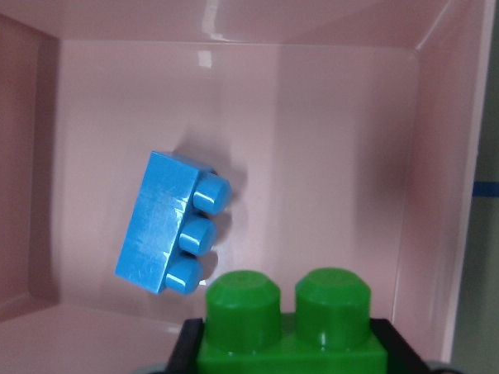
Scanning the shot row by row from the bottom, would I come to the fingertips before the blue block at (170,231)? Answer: Yes.
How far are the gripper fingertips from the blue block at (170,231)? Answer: The fingertips are 13 cm from the blue block at (170,231).
